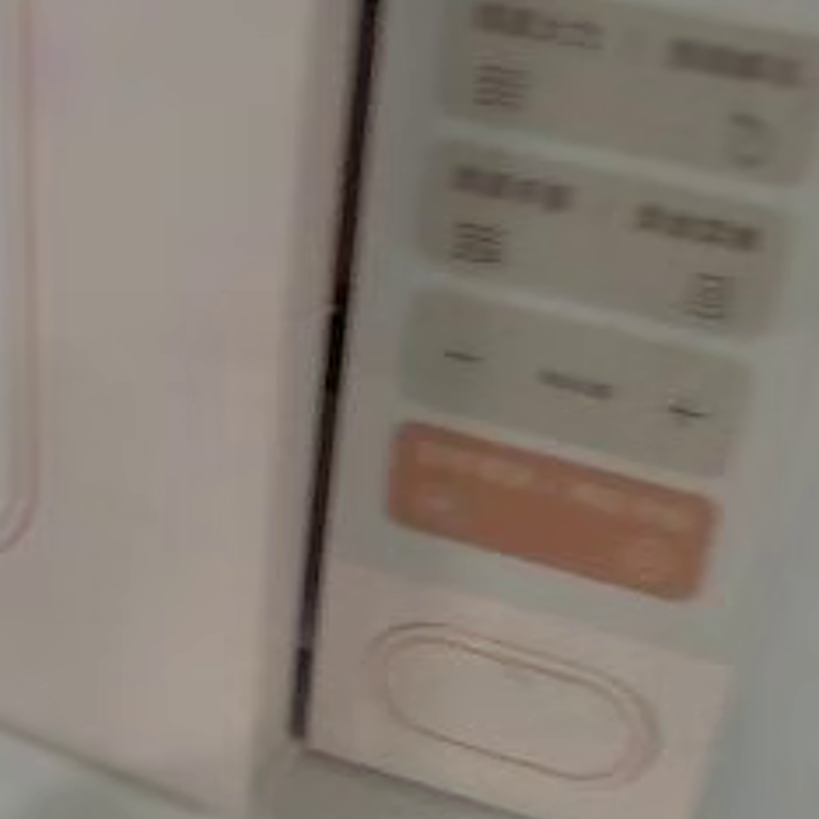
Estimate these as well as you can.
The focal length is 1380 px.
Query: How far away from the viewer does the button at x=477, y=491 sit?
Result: approx. 249 mm
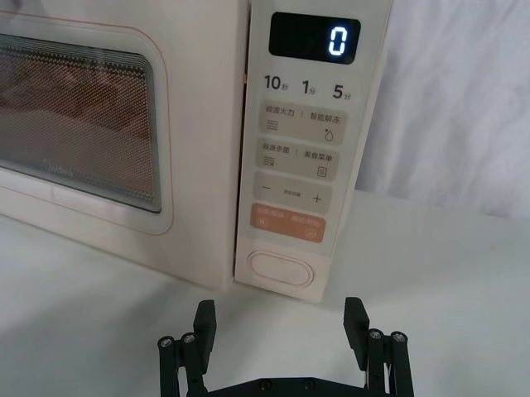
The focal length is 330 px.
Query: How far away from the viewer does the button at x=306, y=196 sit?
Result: approx. 237 mm
